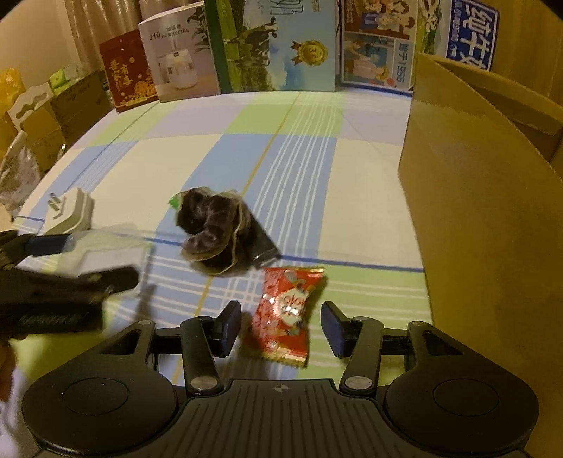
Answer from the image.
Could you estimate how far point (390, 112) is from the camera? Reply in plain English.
Looks like 34.1 cm.
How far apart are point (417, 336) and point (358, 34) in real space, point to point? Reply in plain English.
They're about 45.9 cm apart.
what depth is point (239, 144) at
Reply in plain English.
Roughly 30.2 cm.
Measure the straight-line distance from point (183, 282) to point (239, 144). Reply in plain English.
Close to 18.7 cm.
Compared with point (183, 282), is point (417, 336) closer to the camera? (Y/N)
Y
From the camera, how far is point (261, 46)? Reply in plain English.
The camera is 33.8 cm from point (261, 46).
